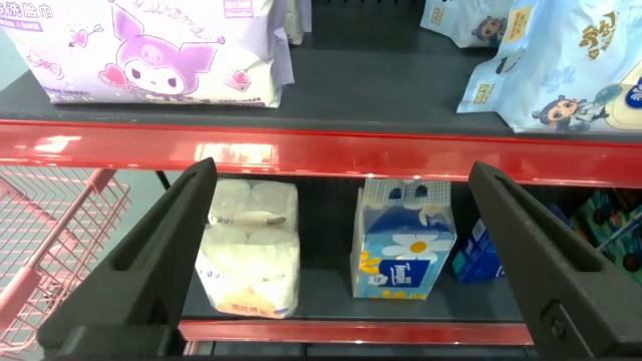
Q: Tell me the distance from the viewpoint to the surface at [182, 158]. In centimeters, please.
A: Depth: 29.2 cm.
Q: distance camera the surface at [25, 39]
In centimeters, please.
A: The camera is 24.0 cm from the surface at [25, 39].
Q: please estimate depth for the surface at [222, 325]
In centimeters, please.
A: Looks like 59.4 cm.
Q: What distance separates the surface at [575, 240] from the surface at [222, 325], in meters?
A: ~0.610 m
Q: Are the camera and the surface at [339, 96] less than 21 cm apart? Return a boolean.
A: False
